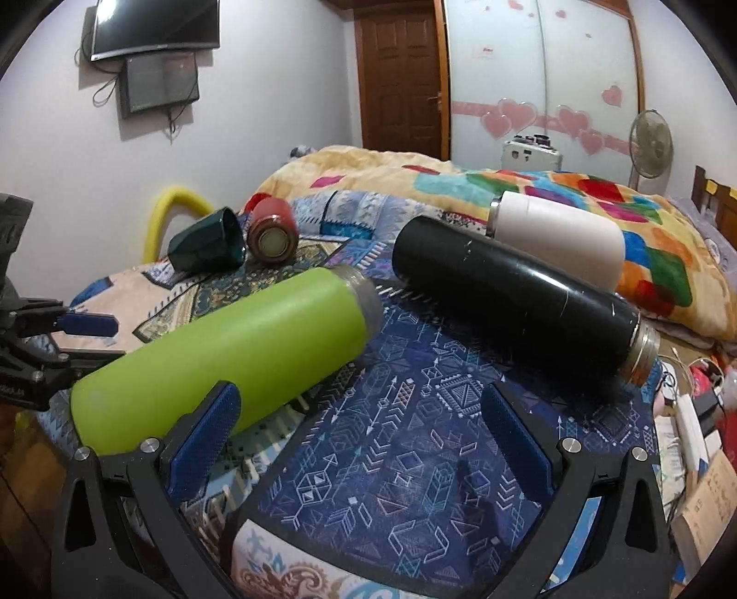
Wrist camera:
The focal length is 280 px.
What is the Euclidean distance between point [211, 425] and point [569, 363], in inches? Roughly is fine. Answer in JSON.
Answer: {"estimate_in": 7}
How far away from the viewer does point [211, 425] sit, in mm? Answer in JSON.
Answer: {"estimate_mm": 82}
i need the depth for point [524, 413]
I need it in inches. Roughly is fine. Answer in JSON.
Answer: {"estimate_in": 3}
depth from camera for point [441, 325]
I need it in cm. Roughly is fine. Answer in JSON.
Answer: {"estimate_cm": 21}
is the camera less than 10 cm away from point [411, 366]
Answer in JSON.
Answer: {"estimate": false}
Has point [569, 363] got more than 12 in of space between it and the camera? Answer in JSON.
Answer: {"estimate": false}
